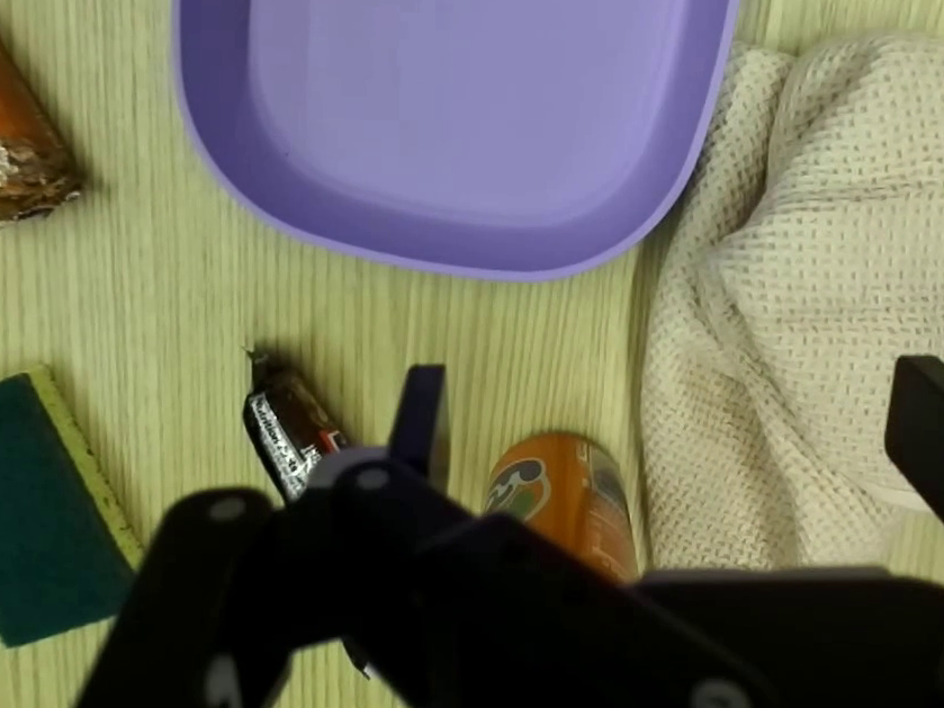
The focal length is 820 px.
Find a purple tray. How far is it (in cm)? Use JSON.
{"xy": [474, 72], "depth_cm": 30.2}
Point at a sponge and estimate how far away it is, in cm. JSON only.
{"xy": [14, 512], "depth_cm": 33.7}
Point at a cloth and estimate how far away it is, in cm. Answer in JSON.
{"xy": [857, 276], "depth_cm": 24.7}
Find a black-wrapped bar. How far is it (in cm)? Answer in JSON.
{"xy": [288, 430], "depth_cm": 31.2}
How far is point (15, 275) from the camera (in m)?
0.33
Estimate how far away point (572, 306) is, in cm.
32.3
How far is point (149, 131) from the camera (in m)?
0.32
